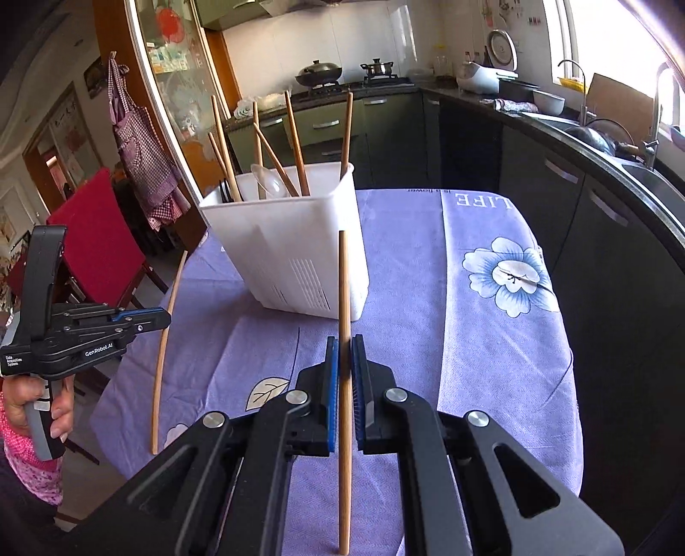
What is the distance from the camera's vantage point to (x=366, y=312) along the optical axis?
0.964ft

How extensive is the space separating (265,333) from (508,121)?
3.009 feet

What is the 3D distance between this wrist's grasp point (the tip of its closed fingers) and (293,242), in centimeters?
11.7

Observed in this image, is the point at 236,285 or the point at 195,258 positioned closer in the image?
the point at 236,285

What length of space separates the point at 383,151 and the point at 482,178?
0.810 meters

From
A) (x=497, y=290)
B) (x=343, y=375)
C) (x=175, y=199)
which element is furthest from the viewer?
(x=175, y=199)

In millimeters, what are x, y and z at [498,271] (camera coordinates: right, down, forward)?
(203, -14, 295)

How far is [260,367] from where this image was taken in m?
0.270

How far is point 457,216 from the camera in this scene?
0.386 m

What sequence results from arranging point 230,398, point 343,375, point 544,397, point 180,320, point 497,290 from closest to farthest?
point 343,375
point 544,397
point 230,398
point 497,290
point 180,320

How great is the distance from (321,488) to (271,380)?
0.123 meters

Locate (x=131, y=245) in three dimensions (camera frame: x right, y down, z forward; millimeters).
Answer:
(-1084, -193, 1041)

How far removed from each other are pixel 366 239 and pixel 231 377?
0.262 m

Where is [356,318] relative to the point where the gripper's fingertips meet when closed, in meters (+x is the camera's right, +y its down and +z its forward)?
(0.016, 0.003, 0.157)

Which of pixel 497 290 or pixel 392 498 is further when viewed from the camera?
pixel 497 290

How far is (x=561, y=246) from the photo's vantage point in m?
0.545

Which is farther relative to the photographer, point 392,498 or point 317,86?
point 317,86

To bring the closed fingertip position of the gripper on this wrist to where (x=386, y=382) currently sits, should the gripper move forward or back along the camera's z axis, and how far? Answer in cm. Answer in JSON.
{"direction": "back", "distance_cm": 4.0}

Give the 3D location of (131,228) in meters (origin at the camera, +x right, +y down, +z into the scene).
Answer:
(-1.954, -0.503, 1.855)

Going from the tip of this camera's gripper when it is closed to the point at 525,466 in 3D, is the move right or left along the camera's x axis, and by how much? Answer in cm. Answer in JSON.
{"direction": "right", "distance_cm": 4.7}

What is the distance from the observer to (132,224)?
1.811 meters

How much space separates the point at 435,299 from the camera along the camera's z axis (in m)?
0.287

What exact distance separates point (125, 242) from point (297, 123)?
1.155 metres

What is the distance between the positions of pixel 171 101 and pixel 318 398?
1.471 meters

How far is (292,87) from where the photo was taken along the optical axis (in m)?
1.485

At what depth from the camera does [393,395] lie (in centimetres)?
7.8

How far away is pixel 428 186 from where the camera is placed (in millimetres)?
1767
